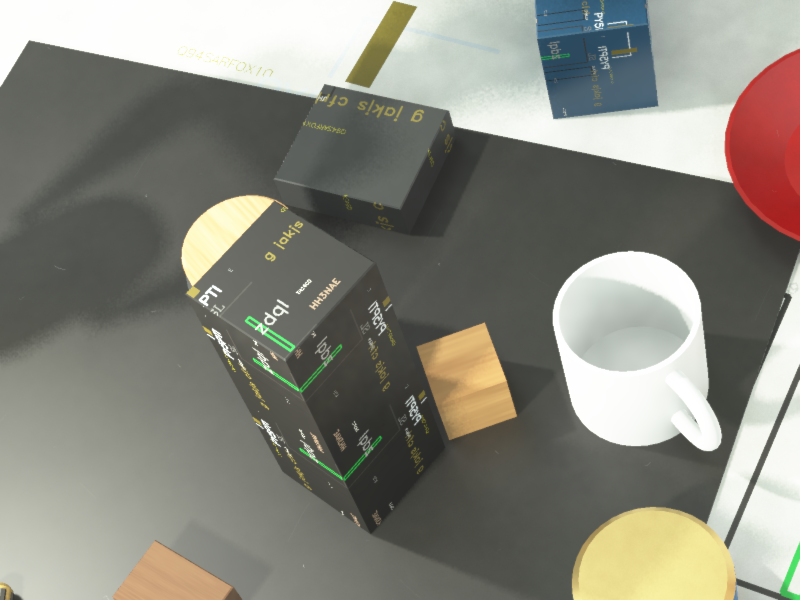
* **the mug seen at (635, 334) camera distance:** 105.0 cm
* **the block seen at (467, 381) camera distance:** 101.1 cm
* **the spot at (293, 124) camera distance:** 119.3 cm
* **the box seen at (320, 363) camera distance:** 88.3 cm
